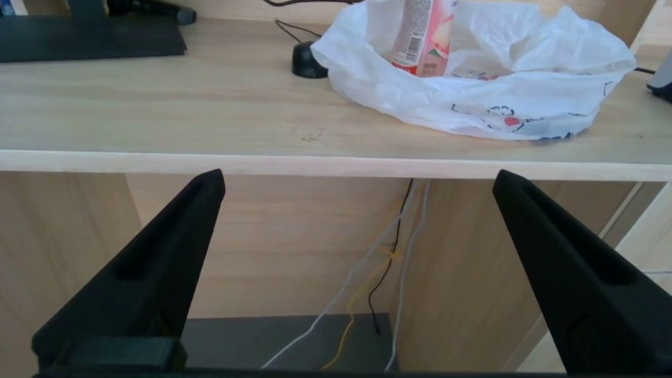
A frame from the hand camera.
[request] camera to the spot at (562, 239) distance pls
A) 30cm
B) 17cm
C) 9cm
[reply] C) 9cm
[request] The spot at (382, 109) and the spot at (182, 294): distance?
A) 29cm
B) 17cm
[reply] A) 29cm
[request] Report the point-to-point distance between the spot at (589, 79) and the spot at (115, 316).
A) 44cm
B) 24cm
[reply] A) 44cm
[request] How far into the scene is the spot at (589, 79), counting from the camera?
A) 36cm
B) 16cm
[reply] A) 36cm
